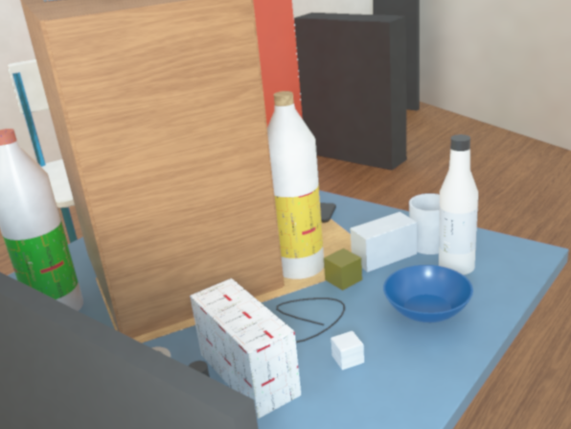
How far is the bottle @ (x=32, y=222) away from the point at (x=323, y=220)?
roughly 542 millimeters
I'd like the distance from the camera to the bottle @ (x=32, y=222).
roughly 963 millimeters
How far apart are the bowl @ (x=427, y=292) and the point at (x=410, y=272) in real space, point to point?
roughly 41 millimeters
